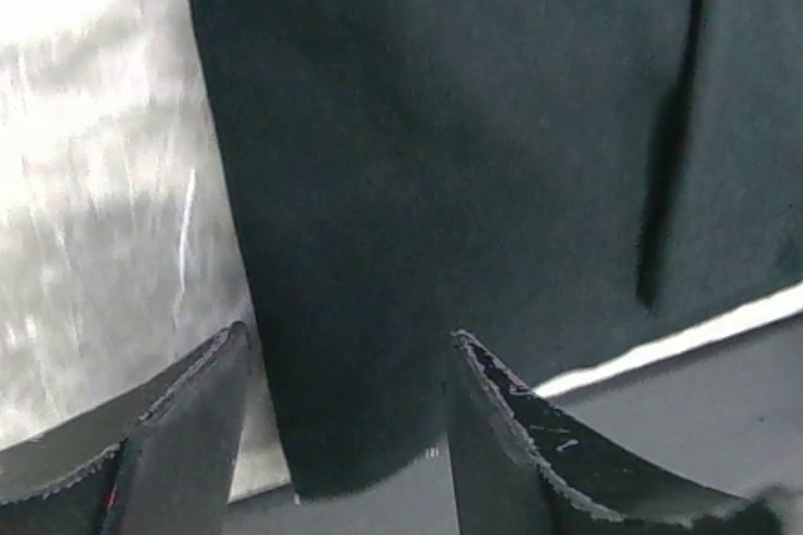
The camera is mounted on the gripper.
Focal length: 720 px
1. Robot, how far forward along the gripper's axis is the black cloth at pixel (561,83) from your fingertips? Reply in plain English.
The gripper's remaining advance to be level with the black cloth at pixel (561,83) is 5.8 cm.
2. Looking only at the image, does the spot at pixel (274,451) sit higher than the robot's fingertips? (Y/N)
N.
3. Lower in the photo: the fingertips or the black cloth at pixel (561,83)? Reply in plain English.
In the photo, the fingertips appear lower than the black cloth at pixel (561,83).
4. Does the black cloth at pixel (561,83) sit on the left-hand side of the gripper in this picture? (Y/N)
N.
